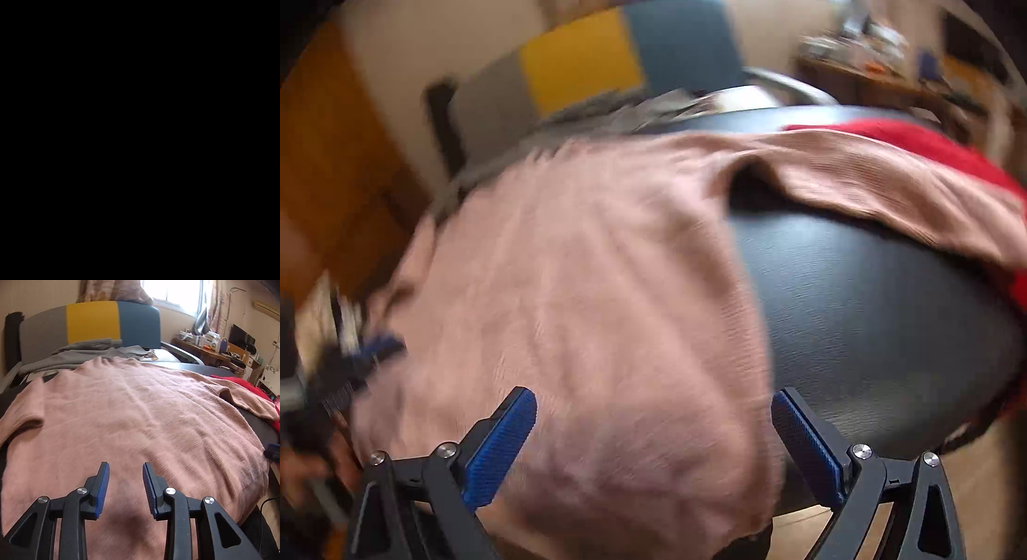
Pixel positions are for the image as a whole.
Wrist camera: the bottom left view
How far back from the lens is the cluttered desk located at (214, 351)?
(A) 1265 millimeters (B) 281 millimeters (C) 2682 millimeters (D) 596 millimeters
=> (A)
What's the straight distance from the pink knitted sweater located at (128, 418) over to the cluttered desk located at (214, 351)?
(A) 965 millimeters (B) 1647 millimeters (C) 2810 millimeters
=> (B)
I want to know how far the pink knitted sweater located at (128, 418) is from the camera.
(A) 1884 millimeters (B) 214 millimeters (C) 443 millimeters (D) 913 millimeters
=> (B)
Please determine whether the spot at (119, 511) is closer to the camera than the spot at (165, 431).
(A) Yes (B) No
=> (A)
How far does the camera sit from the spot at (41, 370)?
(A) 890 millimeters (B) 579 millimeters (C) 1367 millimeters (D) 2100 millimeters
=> (B)
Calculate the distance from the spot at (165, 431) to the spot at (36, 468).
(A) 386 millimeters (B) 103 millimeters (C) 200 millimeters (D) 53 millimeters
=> (C)
